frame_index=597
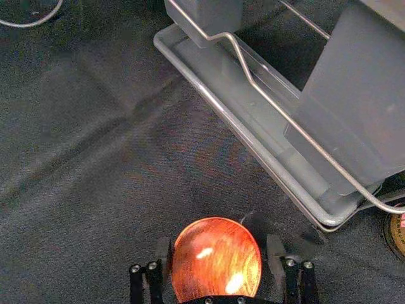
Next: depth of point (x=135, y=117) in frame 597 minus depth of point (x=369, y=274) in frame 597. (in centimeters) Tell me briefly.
About 5.6 cm further away.

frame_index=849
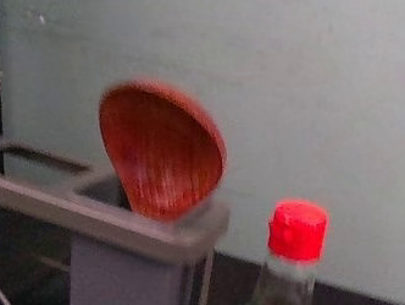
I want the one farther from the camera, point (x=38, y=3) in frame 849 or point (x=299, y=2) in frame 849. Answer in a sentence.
That's point (x=38, y=3) in frame 849.

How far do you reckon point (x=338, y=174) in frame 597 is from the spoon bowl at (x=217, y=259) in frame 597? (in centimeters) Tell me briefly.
Approximately 9.5 cm.

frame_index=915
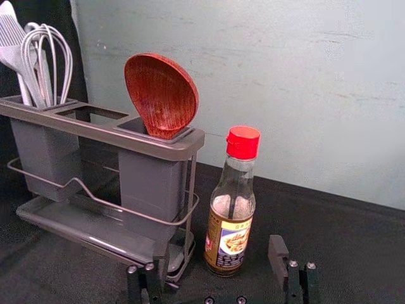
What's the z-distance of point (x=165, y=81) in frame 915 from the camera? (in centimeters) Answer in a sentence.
I'd estimate 18.4 cm.

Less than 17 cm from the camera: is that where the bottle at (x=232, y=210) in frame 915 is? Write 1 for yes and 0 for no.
0

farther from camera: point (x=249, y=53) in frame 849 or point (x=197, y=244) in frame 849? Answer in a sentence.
Point (x=249, y=53) in frame 849 is the farther one.

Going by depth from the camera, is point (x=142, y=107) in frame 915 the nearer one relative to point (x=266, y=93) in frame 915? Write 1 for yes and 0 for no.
1

